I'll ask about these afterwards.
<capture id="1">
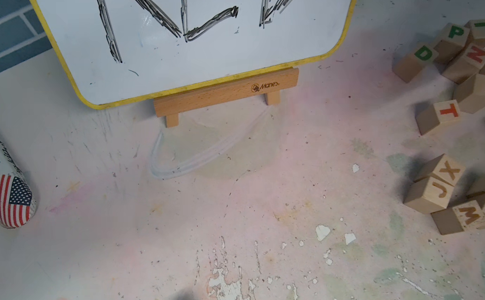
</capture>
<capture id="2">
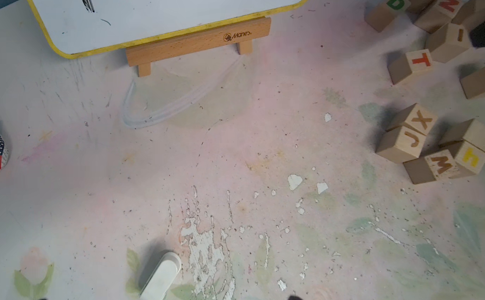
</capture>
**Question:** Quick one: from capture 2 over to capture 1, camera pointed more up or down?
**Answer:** up

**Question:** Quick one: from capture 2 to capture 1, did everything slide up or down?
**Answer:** down

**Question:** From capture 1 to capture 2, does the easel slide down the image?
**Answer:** no

